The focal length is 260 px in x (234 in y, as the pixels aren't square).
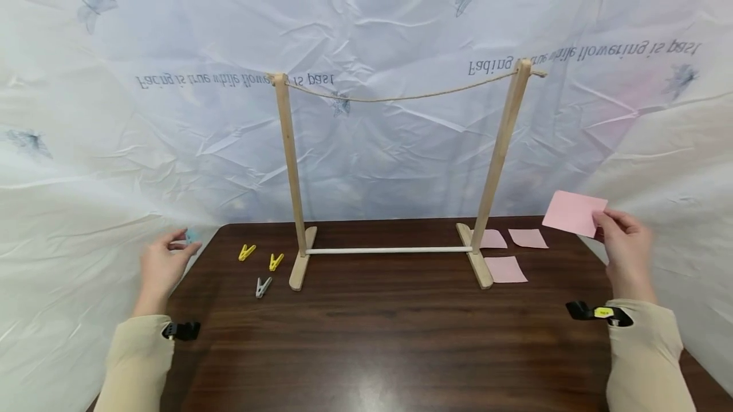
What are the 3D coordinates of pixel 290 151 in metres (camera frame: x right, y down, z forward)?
(-0.135, -0.106, 0.479)

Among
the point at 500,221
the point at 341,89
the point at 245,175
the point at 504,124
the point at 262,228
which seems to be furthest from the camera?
the point at 262,228

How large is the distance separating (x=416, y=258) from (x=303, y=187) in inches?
13.55

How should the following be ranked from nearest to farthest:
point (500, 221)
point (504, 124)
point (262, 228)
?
point (504, 124), point (500, 221), point (262, 228)

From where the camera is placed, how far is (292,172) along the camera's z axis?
512mm

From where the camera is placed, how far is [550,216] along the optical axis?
1.553ft

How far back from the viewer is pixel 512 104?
40.2 centimetres

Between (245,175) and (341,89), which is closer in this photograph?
(341,89)

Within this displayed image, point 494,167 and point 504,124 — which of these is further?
point 494,167

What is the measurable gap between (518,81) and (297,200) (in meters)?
0.449

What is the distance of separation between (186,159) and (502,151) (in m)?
0.664

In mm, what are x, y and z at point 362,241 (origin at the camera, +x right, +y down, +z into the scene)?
(-8, 112, 715)

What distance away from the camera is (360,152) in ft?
1.922

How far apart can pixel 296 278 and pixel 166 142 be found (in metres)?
0.437

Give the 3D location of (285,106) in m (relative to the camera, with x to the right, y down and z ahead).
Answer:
(-0.130, -0.175, 0.428)

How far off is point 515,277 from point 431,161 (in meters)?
0.340

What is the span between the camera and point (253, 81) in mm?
483

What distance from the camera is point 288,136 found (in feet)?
1.502

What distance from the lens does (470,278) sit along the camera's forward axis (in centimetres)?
61.0

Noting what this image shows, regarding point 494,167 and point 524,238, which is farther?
point 524,238

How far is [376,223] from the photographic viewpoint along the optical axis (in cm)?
80.3

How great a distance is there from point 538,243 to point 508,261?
0.387ft

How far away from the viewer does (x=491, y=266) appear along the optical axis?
2.003ft
